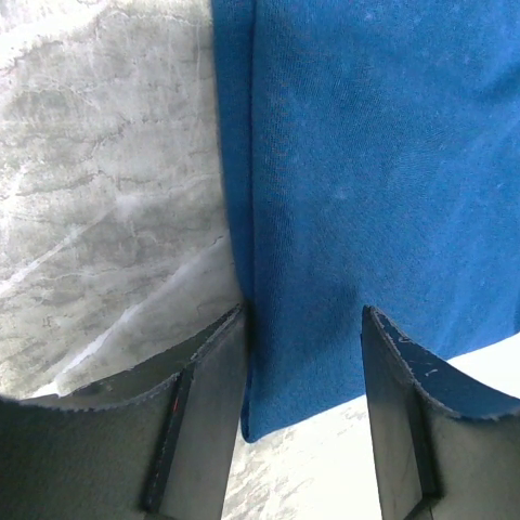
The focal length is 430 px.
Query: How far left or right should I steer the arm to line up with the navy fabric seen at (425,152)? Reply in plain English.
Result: Approximately 44 millimeters to the right.
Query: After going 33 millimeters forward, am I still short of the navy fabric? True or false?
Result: True
